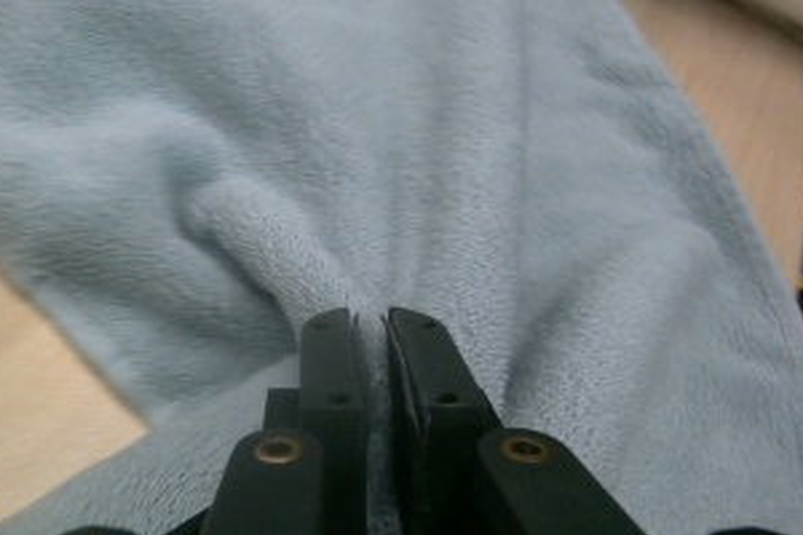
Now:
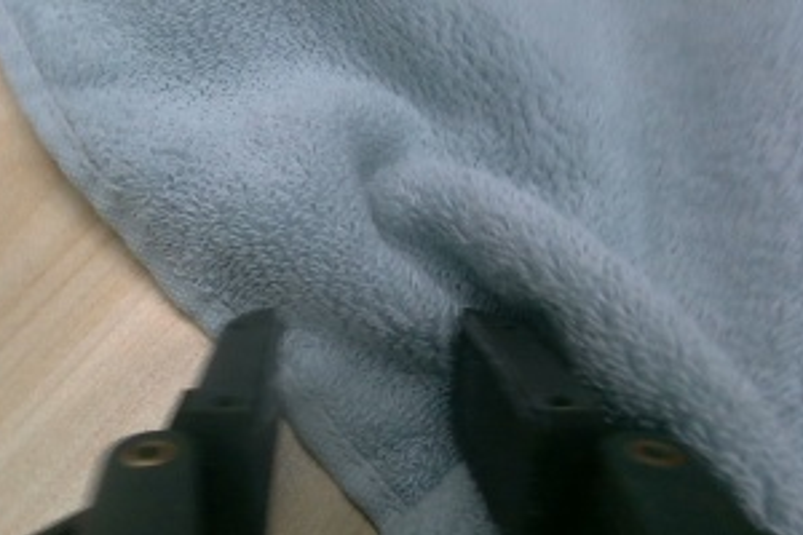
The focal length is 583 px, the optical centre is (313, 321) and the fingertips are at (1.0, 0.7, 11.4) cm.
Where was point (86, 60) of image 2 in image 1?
out of view
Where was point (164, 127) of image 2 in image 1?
[11, 146]
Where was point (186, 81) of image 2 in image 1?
[38, 112]
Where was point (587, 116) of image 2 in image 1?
[351, 130]
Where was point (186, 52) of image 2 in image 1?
[40, 88]
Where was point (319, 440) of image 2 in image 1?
[128, 387]
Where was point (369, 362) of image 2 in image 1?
[173, 330]
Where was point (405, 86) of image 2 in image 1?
[222, 122]
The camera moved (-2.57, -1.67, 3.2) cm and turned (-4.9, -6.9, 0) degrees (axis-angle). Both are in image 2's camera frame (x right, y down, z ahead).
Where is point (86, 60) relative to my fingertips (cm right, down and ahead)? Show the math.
Match in image 1: out of view, so can't triangulate
Depth by eye ≈ 11.4 cm
Right of the camera = (x - centre x) * depth / focal length = (86 - 313) * 11.4 / 583 = -4.4 cm
Down from the camera = (y - centre y) * depth / focal length = (60 - 321) * 11.4 / 583 = -5.1 cm
Offset = (right, down, depth) - fingertips = (-4.4, -5.1, 11.4) - (1.0, 0.7, 11.4) = (-5.4, -5.8, 0.0) cm
Between the fingers? no
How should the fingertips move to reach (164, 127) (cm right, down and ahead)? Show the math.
Match in image 1: (11, 146)
Lens distortion: small
With the camera's turn undone = (11, 146) rotated by (4.9, 6.9, 0) degrees = (88, 101)
Parallax in x = 88 - 164 = -76 px
Pixels from centre = 88 - 313 = -225 px
Depth = (focal length * move right - pixels from centre * move ahead) / parallax = (583 * (-2.57) - (-225) * 3.2) / (-76) = (-1498.31 - (-720)) / (-76) = -778.31 / (-76) = 10.2 cm
Right of the camera = (x - centre x) * depth / focal length = (164 - 313) * 10.2 / 583 = -2.6 cm
Down from the camera = (y - centre y) * depth / focal length = (127 - 321) * 10.2 / 583 = -3.4 cm
Offset = (right, down, depth) - fingertips = (-2.6, -3.4, 10.2) - (1.0, 0.7, 11.4) = (-3.6, -4.1, -1.2) cm
Between the fingers? no
